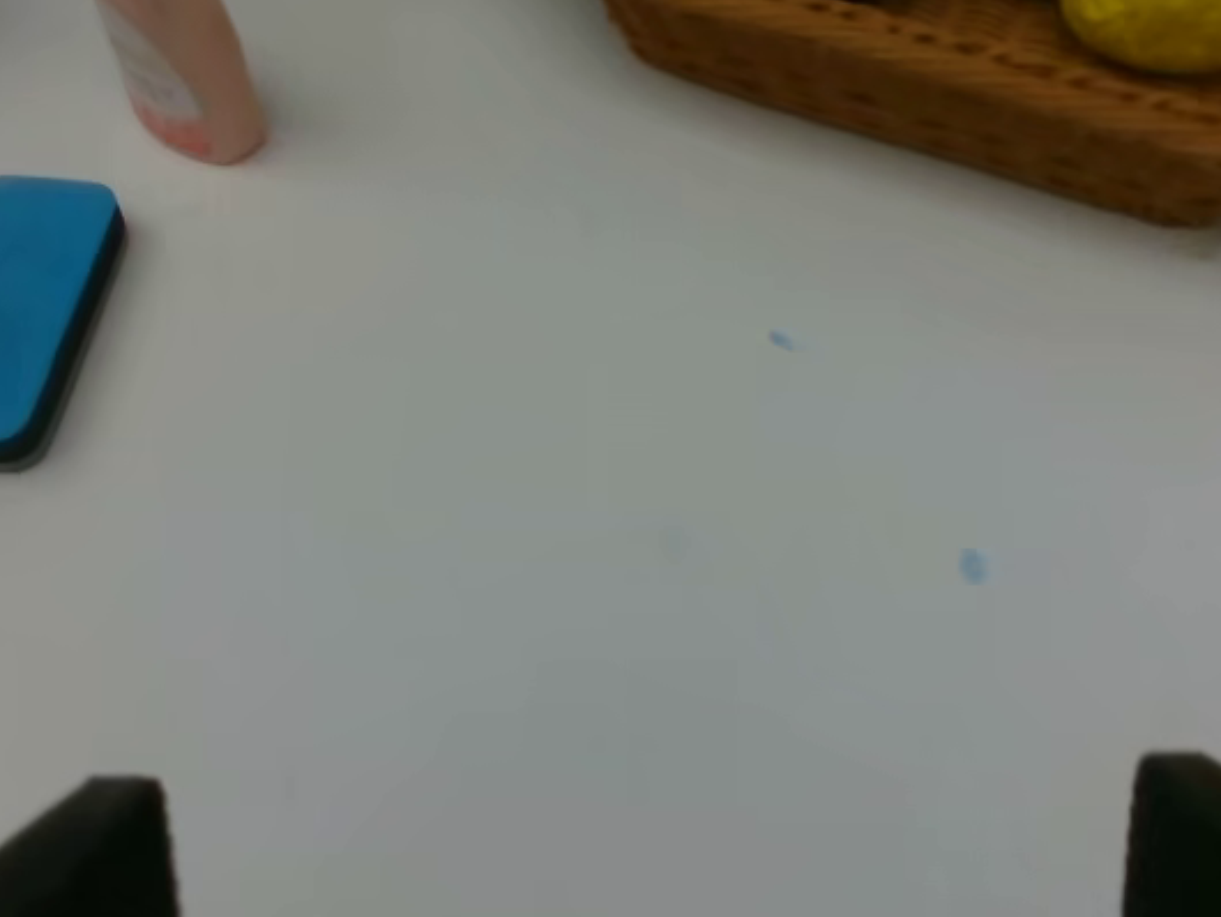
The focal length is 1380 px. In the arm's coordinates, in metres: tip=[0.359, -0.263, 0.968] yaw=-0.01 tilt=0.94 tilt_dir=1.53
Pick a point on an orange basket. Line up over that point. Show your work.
Orange basket: pixel (964, 72)
Spot straight below the gripper: below the image
Gap right in the image ≈ 0.118 m
Gap up in the image ≈ 0.308 m
Image right, in the arm's axes = (cos(yaw), sin(yaw)) = (cos(-0.01), sin(-0.01)) = (1.000, -0.010)
Image up, in the arm's axes = (-sin(yaw), cos(yaw)) = (0.010, 1.000)
Move = gap right * image right + gap up * image up = 0.118 * (1.000, -0.010) + 0.308 * (0.010, 1.000) = (0.121, 0.307) m
Goal = tip + move = (0.359, -0.263) + (0.121, 0.307) = (0.480, 0.044) m
Distance to move = sqrt(0.121^2 + 0.307^2) = 0.330 m
Lined up before the move (within 0.02 m)? 0.330 >= 0.02, so no
